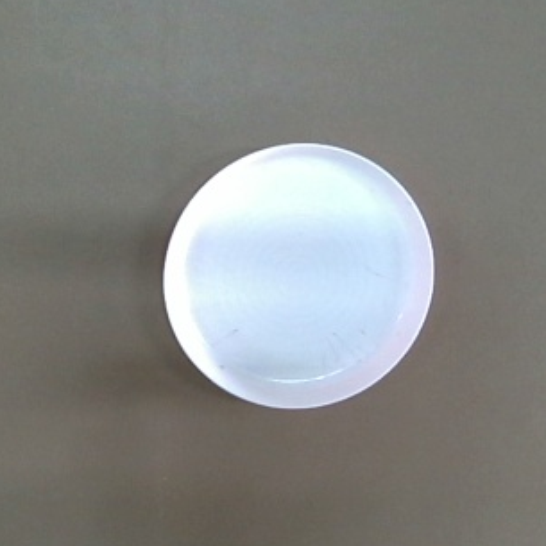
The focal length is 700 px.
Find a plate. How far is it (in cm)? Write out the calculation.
Location: (299, 255)
Endpoints: (163, 275), (432, 275)
Span in the image = 432 - 163 = 269 px
True span ≈ 18.3 cm
Distance from the camera = focal length · true span / span in the image = 700 · 18.3 / 269 = 47.6 cm
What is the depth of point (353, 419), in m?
0.516
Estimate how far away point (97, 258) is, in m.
0.475
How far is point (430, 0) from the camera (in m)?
0.437
